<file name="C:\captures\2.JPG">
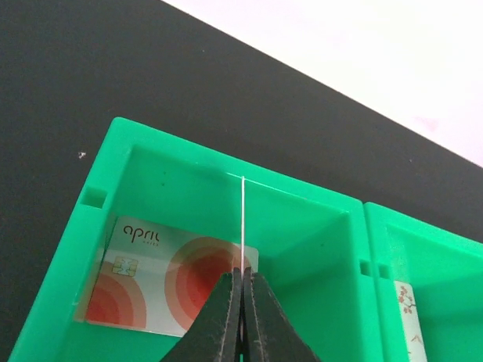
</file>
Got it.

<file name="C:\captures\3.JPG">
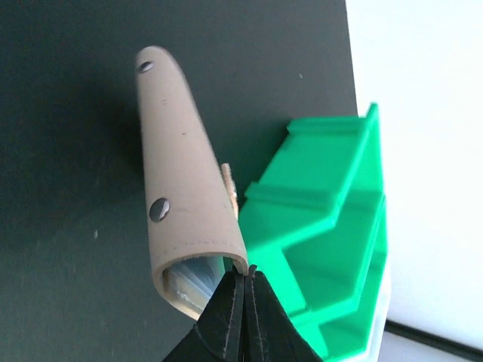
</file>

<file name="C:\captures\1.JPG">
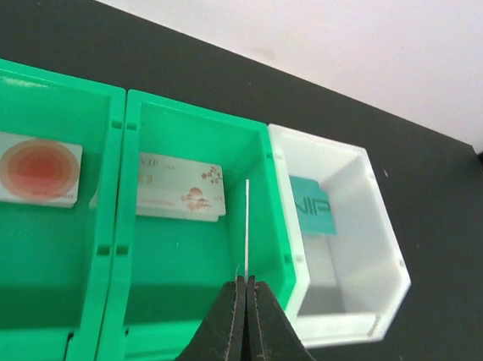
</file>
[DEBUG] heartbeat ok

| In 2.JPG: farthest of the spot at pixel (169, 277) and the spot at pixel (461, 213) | the spot at pixel (461, 213) |
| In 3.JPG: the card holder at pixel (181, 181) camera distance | 10 cm |
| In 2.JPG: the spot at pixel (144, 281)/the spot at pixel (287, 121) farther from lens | the spot at pixel (287, 121) |
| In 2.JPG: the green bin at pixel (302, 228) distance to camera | 16 cm |
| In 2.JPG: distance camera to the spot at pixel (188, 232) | 18 cm |
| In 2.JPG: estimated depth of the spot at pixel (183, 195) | 14 cm |
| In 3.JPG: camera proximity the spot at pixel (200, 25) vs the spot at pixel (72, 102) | the spot at pixel (72, 102) |
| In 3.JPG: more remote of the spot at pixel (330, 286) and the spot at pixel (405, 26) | the spot at pixel (405, 26) |
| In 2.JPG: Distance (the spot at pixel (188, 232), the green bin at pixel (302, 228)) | 6 cm |
